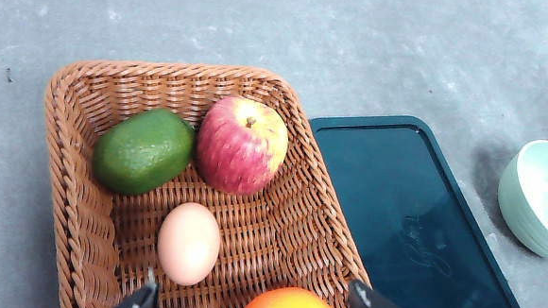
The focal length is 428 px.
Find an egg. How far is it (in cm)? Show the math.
Pixel: (188, 243)
Endpoints: (189, 202), (189, 285)
Size in the image = 285 - 202 = 83 px
Actual size ~ 6.0 cm
Distance from the camera = focal length * actual size / size in the image = 428 * 6.0 / 83 = 30.9 cm
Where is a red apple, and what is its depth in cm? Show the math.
Pixel: (242, 143)
Endpoints: (221, 191), (259, 101)
Size in the image = sqrt((259 - 221)**2 + (191 - 101)**2) = 98 px
Actual size ~ 7.7 cm
Distance from the camera = focal length * actual size / size in the image = 428 * 7.7 / 98 = 33.6 cm
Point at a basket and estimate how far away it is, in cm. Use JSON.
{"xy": [76, 210], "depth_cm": 26.9}
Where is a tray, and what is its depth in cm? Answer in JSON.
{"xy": [415, 239], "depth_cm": 41.6}
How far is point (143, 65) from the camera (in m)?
0.337
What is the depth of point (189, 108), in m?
0.372
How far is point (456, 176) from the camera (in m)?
0.481
